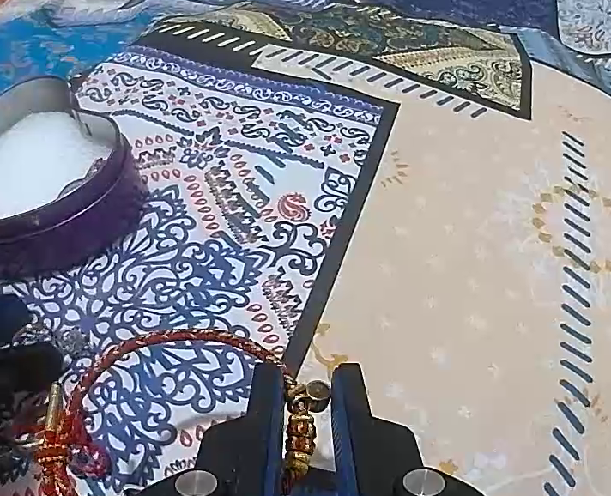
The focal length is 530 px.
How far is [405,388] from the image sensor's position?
0.176 metres

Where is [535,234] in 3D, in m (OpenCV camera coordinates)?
(0.104, -0.006, 0.224)

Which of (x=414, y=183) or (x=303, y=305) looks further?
(x=414, y=183)

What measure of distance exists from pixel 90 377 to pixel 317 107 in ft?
0.561

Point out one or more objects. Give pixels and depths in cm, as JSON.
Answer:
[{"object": "bedspread", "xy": [528, 214], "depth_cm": 23.2}]

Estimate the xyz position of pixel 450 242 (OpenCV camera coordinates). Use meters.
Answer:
(0.061, -0.002, 0.219)

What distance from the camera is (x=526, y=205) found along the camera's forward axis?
0.236 m

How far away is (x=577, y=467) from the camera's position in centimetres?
15.5

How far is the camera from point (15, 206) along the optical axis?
0.638 ft

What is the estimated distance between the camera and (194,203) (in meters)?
0.227

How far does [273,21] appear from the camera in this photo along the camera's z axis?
31.5 centimetres

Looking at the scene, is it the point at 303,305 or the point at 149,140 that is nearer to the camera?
the point at 303,305

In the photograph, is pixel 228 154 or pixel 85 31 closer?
pixel 228 154

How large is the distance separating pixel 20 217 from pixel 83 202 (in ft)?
0.083

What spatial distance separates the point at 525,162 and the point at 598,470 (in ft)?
0.521

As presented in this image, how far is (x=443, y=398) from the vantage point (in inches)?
6.83

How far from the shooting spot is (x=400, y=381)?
178 mm

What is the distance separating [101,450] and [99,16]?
0.420 metres
